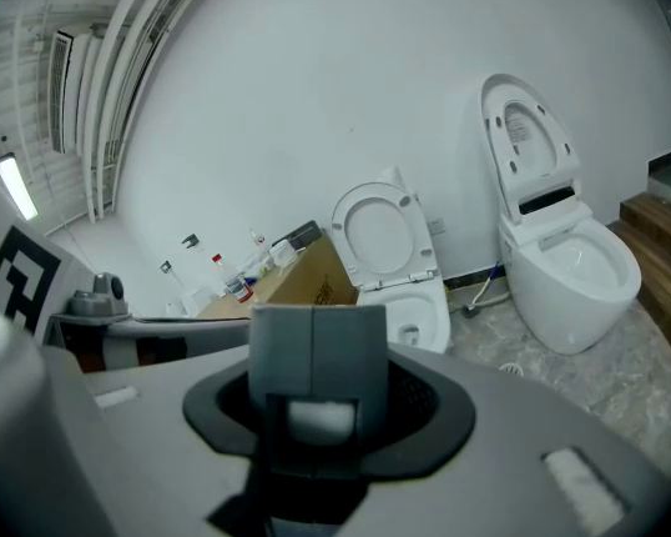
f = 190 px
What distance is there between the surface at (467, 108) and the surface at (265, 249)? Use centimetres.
129.0 cm
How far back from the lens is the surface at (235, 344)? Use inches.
4.8 in
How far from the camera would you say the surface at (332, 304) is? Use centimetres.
96.6 cm
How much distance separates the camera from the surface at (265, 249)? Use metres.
1.132 m
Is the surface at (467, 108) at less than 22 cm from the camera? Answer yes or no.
no
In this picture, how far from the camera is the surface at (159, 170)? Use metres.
1.226 m
